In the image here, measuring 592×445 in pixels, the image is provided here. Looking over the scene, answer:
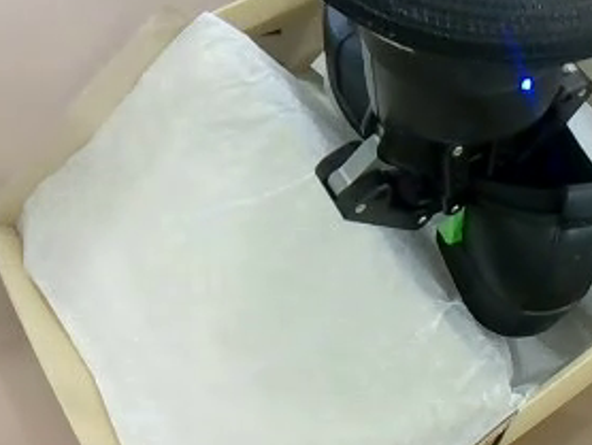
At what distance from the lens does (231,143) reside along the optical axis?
427mm

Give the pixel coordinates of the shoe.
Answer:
(535, 254)

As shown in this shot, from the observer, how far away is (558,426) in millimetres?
446

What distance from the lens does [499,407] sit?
1.158ft

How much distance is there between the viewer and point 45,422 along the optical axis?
515 mm

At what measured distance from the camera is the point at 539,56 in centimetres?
19.9

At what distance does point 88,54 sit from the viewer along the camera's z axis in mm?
692
